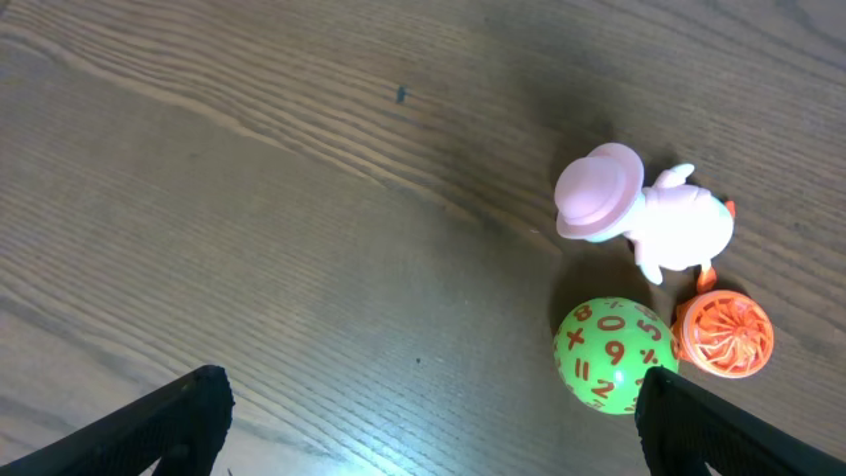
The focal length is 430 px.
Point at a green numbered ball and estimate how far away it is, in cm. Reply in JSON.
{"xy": [612, 337], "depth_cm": 22.5}
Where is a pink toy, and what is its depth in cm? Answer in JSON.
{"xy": [674, 220], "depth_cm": 25.8}
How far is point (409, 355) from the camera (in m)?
0.293
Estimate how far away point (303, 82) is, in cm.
33.8
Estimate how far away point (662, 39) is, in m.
0.324
